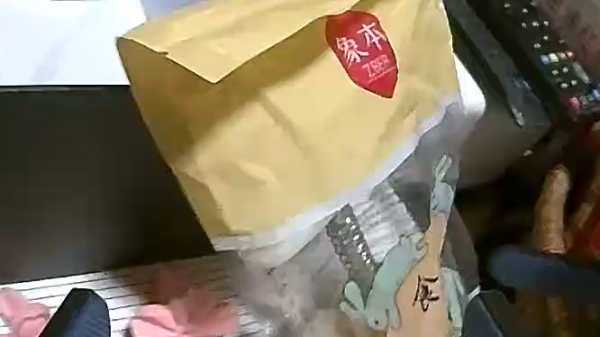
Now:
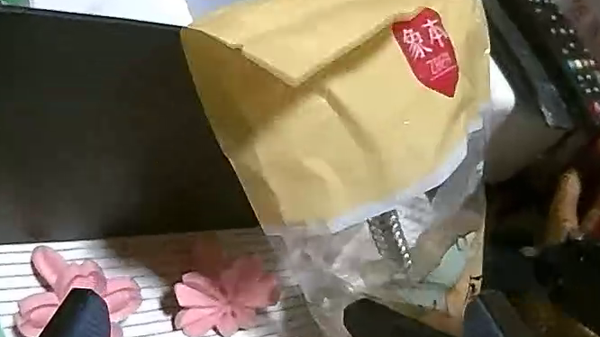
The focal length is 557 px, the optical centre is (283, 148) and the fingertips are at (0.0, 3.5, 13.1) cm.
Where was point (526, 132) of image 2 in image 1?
[501, 132]
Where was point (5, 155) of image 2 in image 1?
out of view
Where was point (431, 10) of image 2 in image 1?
[367, 13]
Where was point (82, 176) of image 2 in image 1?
[45, 219]
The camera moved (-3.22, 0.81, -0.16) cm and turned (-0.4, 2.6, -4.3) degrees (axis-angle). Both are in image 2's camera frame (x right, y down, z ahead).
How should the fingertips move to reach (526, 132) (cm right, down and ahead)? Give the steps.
In image 1: (501, 132)
Lens distortion: too large to triangulate
Estimated depth: about 32.0 cm
Right of the camera: about 14.9 cm
Down from the camera: about -1.0 cm
From the fingertips = (right, down, depth) - fingertips = (14.9, -1.0, 32.0) - (0.0, 3.5, 13.1) = (14.9, -4.5, 18.9) cm
If I closed now, would that point be between the fingertips? no
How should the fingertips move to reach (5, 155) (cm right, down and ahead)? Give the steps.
In image 1: out of view, so can't triangulate
Estimated depth: about 14.0 cm
Right of the camera: about -7.7 cm
Down from the camera: about 0.2 cm
From the fingertips = (right, down, depth) - fingertips = (-7.7, 0.2, 14.0) - (0.0, 3.5, 13.1) = (-7.7, -3.3, 0.9) cm
If I closed now, would that point be between the fingertips? no
